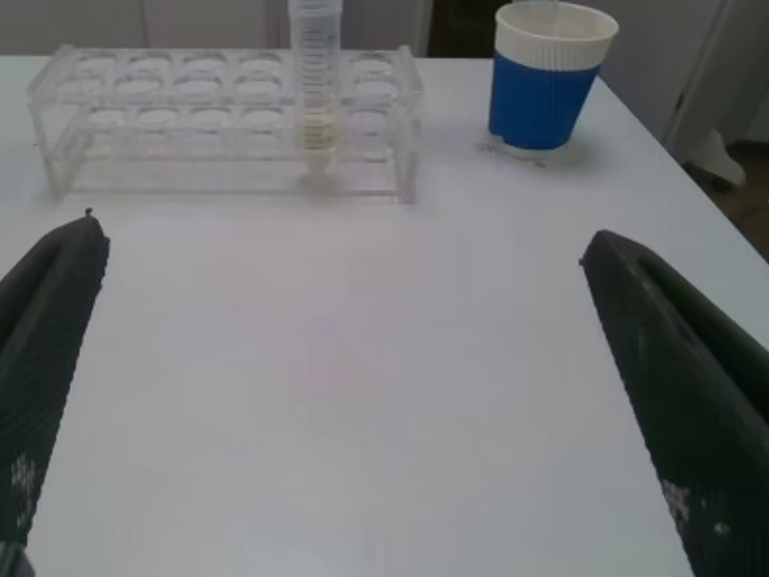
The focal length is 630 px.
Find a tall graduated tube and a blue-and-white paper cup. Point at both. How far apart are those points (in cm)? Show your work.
Tall graduated tube: pixel (317, 6), depth ≈ 35.7 cm
Blue-and-white paper cup: pixel (544, 107), depth ≈ 42.7 cm
Gap across the image ≈ 16.2 cm
Depth gap = 42.7 − 35.7 = 7.0 cm
Total distance = √(gap across the image² + depth gap²) = √(16.2² + 7.0²) = 17.6 cm
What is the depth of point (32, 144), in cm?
47.5
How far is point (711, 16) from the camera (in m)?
1.388
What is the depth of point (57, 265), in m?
0.105
